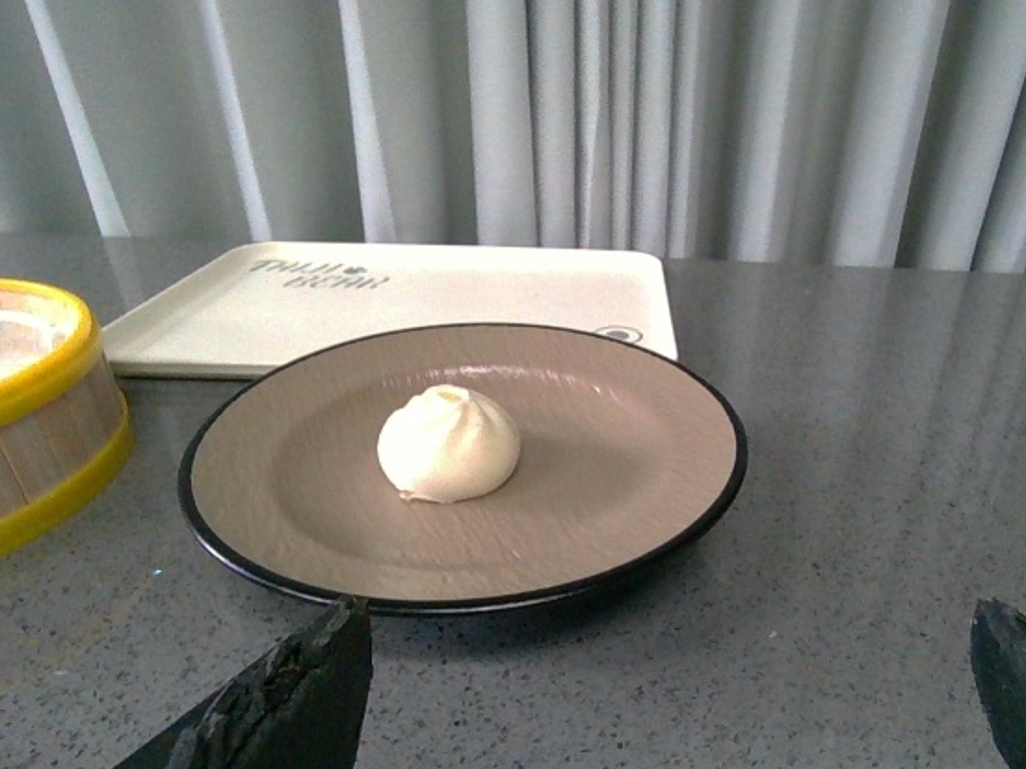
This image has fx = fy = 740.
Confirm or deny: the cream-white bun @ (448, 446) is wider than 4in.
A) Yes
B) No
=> B)
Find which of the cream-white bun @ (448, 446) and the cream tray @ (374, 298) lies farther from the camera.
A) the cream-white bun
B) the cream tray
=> B)
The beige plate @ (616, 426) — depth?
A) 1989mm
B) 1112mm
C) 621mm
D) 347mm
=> D)
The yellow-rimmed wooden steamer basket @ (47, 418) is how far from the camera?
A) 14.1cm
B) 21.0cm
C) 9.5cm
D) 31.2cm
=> D)
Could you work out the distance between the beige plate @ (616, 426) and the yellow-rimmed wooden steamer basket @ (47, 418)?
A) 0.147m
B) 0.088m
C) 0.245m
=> C)
